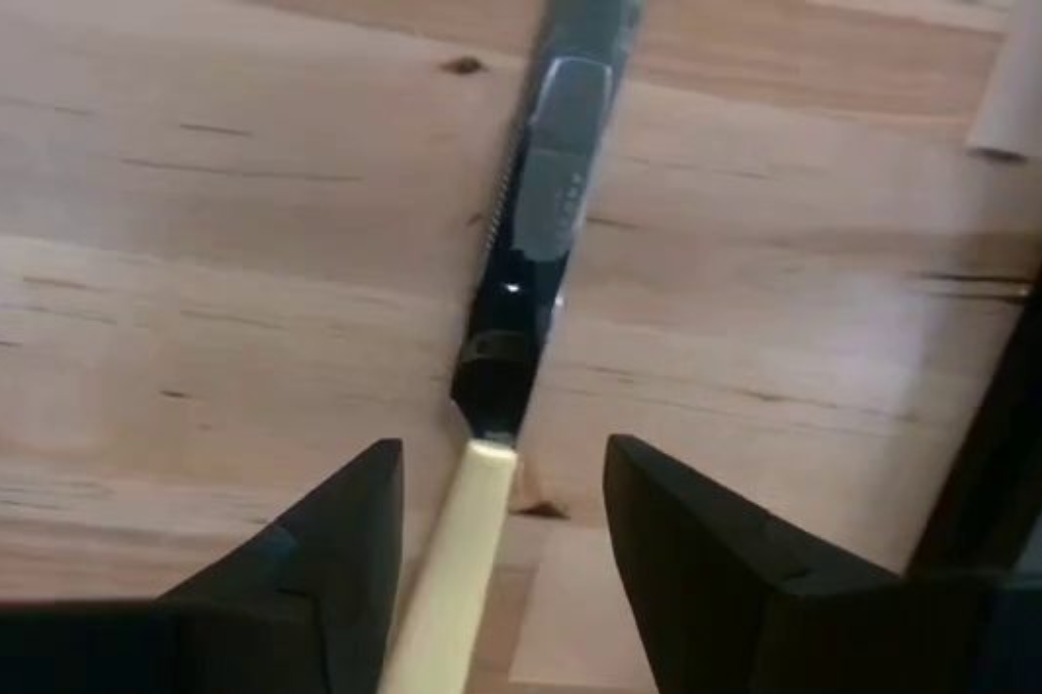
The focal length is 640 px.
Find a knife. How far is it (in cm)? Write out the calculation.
Position in the image: (567, 106)
Edges: (464, 339), (539, 359)
Span in pixels = √((539 − 464)² + (359 − 339)²) = 78 px
True span ≈ 1.5 cm
Distance = focal length × true span / span in pixels = 640 × 1.5 / 78 = 12.3 cm
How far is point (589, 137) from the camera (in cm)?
11.5
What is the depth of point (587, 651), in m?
0.15
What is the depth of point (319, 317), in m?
0.12
